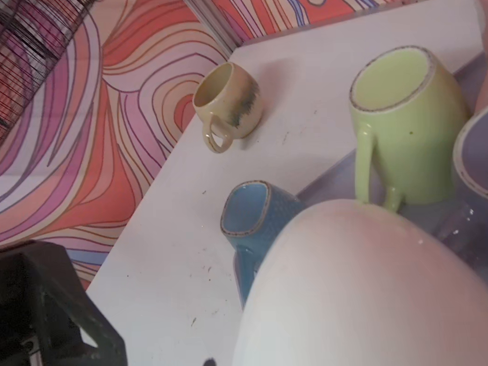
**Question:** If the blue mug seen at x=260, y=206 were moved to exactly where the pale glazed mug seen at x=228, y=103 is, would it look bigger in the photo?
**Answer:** no

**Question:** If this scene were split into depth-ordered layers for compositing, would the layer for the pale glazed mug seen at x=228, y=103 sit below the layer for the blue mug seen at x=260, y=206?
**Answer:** yes

